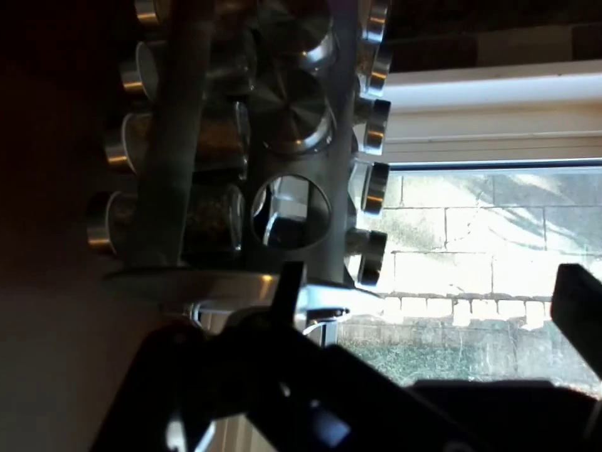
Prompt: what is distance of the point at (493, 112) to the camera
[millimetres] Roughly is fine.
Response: Estimated at 501 millimetres.

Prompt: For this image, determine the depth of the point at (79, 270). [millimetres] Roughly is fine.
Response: That's 366 millimetres.

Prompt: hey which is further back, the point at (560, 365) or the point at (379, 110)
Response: The point at (560, 365) is more distant.

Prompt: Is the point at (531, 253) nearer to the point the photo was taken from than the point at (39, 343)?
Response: nope

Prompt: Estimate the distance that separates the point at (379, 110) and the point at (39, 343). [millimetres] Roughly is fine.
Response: It's about 298 millimetres.

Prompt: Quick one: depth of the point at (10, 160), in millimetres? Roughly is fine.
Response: Roughly 314 millimetres.

